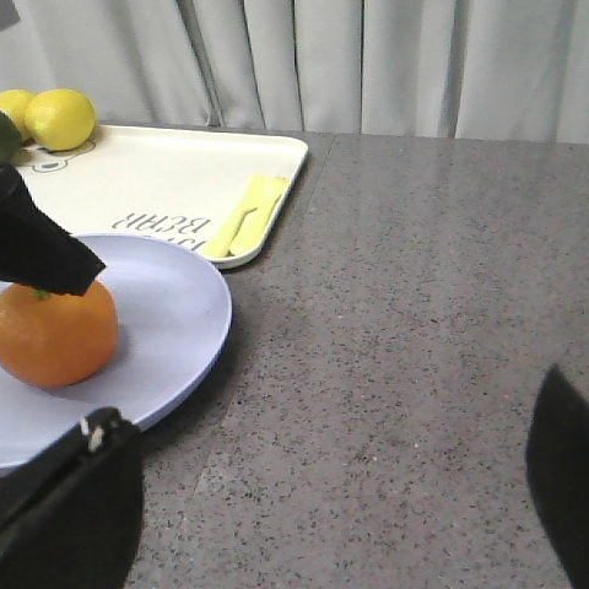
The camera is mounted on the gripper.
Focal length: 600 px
What distance separates the orange at pixel column 49, row 340 from the camera (m)? Format: JSON

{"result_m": 0.345}

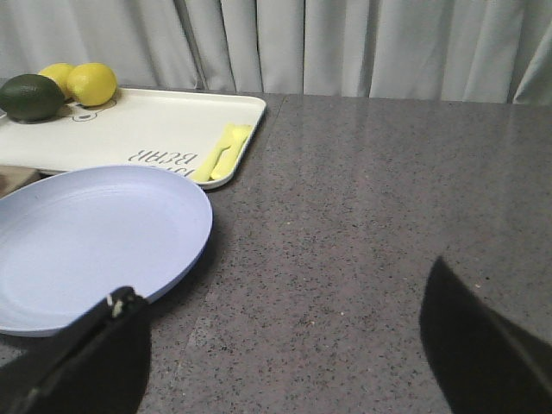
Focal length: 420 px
What distance separates the plate at pixel column 89, row 232 from the camera (m)? Format: JSON

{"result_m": 0.422}

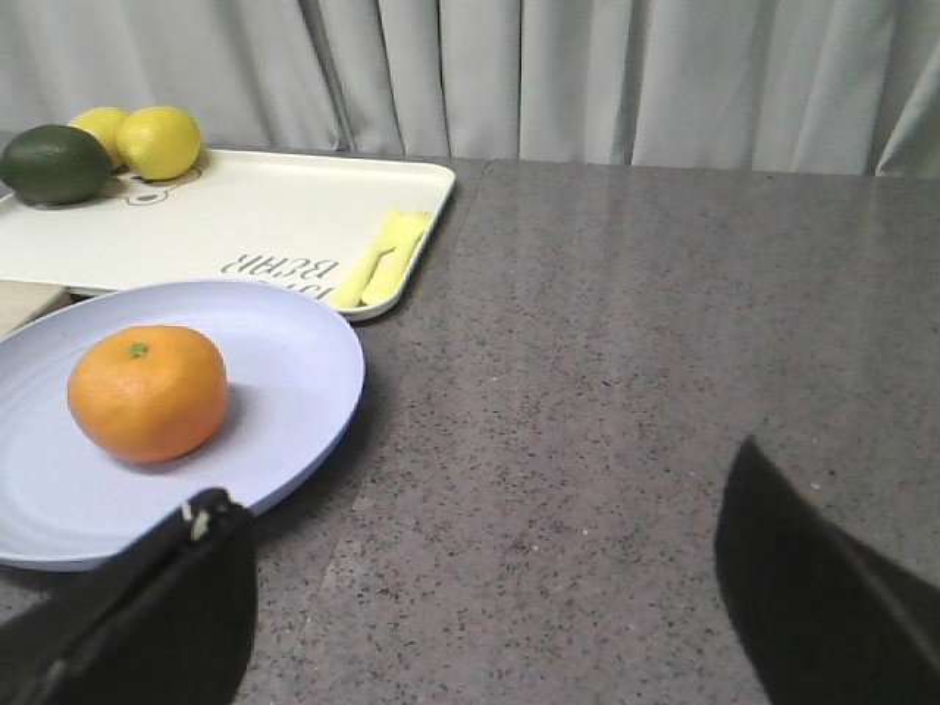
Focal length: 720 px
What distance separates the orange at pixel column 149, row 388 from the camera (m)? Format: JSON

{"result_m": 0.348}

